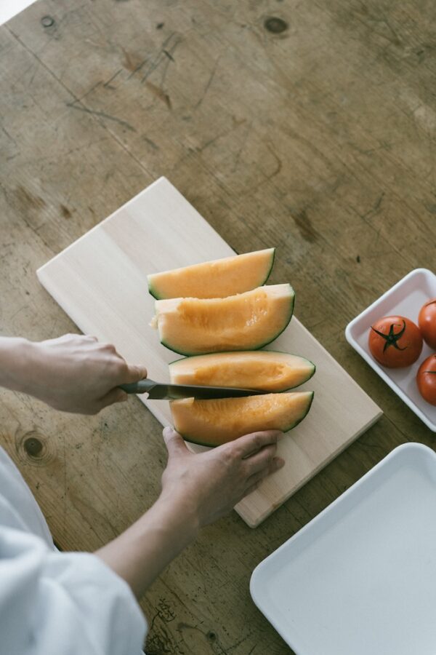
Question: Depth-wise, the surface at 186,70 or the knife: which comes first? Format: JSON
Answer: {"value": "knife"}

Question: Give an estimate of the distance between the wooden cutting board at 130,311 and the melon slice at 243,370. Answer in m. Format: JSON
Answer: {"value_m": 0.158}

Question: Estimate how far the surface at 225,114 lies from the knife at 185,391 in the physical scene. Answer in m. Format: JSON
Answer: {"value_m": 0.396}

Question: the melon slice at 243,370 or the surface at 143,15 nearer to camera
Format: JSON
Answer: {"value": "melon slice at 243,370"}

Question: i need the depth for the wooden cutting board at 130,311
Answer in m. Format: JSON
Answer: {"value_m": 1.134}

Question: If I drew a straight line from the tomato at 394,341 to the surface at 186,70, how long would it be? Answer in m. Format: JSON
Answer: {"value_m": 0.448}

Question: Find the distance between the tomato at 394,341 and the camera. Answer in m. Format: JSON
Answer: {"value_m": 1.096}

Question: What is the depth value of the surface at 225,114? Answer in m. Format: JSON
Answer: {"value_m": 1.234}

